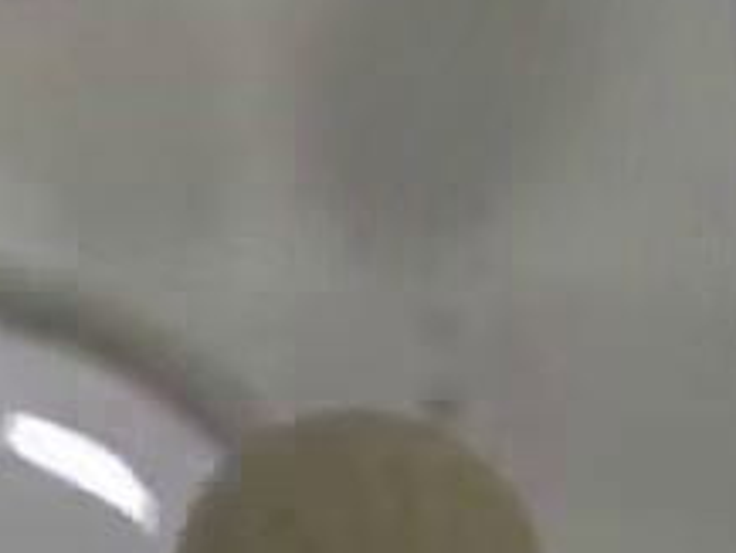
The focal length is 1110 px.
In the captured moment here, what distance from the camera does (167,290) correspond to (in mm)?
402

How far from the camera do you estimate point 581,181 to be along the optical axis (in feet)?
1.497

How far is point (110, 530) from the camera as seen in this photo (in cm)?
37.4

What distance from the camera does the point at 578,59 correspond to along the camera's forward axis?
464 millimetres

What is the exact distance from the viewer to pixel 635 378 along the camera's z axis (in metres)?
0.450

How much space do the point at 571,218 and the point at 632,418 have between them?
3.29 inches

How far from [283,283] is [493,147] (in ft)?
0.335

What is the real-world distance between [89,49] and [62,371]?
12.0 centimetres

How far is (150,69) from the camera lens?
0.413 meters

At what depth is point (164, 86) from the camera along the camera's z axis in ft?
1.355

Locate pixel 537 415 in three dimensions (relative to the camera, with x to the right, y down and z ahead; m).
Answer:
(0.066, 0.055, 0.436)

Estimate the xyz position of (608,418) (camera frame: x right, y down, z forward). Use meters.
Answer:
(0.095, 0.057, 0.444)

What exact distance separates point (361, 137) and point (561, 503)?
0.162 m

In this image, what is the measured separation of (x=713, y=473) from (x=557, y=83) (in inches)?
6.69

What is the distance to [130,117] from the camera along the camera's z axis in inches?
16.06

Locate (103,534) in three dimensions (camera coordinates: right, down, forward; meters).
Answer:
(-0.092, 0.089, 0.374)

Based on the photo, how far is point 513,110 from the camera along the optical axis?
0.452 metres

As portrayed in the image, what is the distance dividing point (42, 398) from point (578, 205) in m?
0.223
